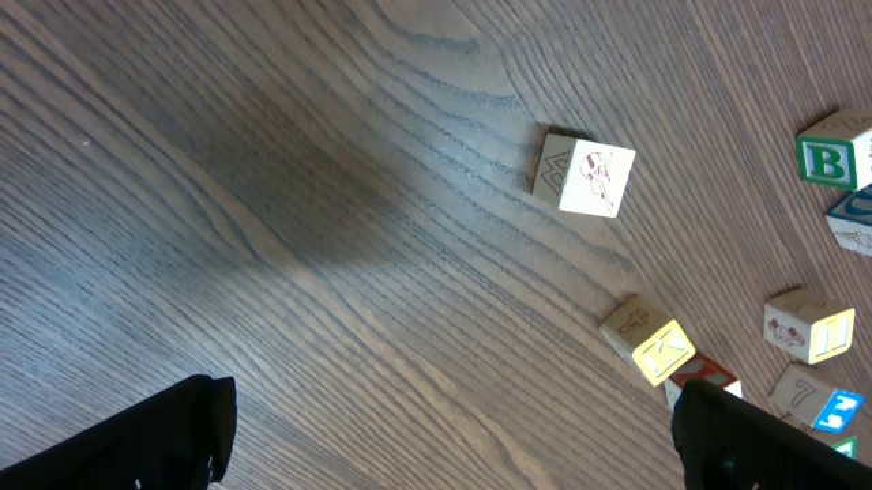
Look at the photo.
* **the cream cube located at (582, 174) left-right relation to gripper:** right
